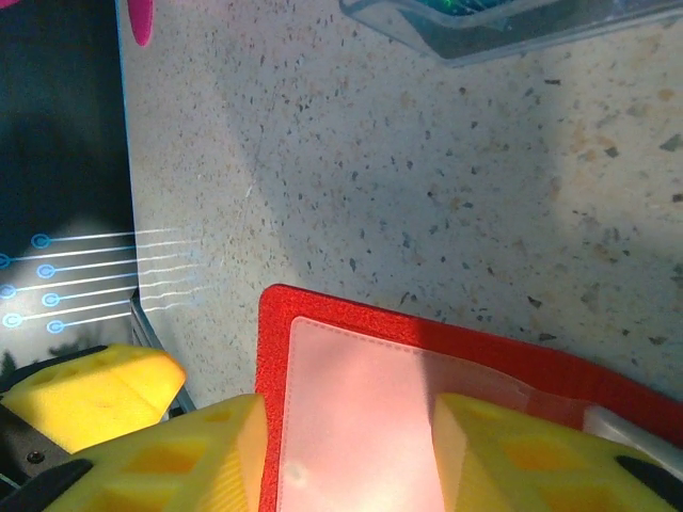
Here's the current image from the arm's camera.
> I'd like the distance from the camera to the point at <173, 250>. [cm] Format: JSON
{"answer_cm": 33.2}
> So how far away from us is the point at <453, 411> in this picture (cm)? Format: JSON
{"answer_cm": 8.0}
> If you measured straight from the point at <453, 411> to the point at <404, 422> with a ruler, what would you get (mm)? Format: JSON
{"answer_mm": 18}
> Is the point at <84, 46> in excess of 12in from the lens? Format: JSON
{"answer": true}
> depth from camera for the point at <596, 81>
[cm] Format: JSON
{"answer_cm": 7.4}
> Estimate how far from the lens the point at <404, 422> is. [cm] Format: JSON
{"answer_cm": 9.4}
